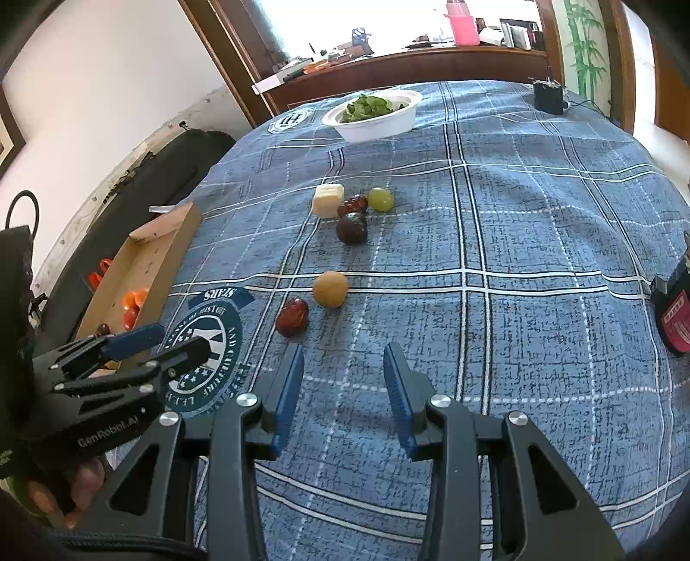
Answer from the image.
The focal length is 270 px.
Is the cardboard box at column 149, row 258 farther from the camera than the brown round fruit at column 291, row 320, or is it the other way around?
The cardboard box
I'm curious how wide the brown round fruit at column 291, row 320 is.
Approx. 21 mm
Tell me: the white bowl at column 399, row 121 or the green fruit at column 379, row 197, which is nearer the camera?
The green fruit
